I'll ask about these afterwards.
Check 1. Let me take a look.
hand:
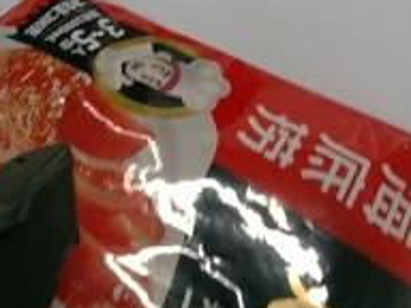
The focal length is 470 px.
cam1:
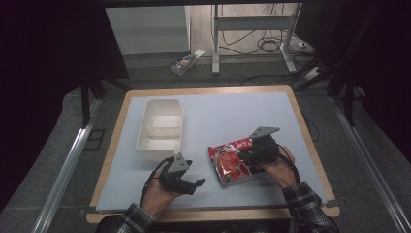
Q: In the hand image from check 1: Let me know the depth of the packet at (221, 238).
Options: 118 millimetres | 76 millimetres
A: 118 millimetres
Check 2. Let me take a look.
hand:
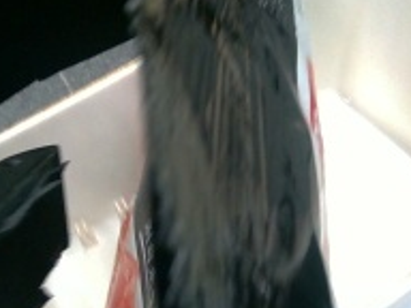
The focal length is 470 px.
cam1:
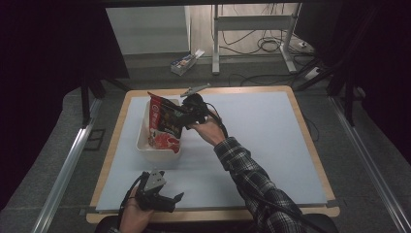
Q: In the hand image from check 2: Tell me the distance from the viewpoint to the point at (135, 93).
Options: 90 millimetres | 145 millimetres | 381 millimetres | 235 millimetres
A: 235 millimetres
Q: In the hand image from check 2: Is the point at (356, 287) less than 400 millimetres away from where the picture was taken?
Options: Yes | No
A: Yes
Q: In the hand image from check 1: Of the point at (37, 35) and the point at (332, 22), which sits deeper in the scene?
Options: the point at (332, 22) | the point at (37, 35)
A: the point at (332, 22)
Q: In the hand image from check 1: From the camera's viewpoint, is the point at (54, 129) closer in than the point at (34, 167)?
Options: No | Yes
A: No
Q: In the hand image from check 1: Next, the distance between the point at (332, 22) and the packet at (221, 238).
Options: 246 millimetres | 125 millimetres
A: 125 millimetres
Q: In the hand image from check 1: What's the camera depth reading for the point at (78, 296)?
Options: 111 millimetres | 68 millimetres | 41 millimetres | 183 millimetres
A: 111 millimetres
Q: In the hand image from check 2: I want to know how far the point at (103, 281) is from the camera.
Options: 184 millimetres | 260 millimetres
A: 260 millimetres
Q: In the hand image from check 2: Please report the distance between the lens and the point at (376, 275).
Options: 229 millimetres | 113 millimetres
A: 229 millimetres
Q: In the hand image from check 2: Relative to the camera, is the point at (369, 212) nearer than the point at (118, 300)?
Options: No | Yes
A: No
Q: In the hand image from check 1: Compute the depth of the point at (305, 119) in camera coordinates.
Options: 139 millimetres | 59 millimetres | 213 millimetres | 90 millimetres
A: 139 millimetres
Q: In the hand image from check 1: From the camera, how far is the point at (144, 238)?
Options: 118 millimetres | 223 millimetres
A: 118 millimetres
